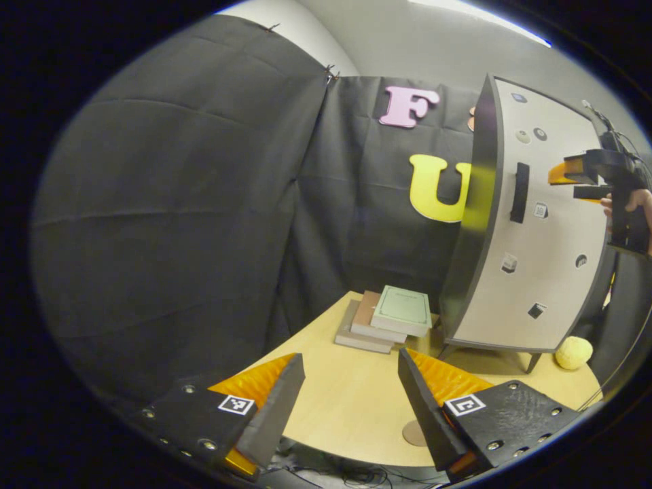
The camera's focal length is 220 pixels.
the spot at column 376, row 263 or the cabinet at column 529, row 238 in front = cabinet at column 529, row 238
the cabinet at column 529, row 238 distance from the spot at column 327, row 123 (millimetres) = 1020
distant one of the spot at column 278, row 286, the spot at column 281, row 138 = spot at column 278, row 286
camera range to the spot at column 327, row 123 (millimetres) = 935
range delta the spot at column 295, row 285 minus the spot at column 178, row 224 (millimetres) = 454
Euclidean distance the spot at column 376, row 263 to the spot at column 278, row 286 (millimetres) = 480
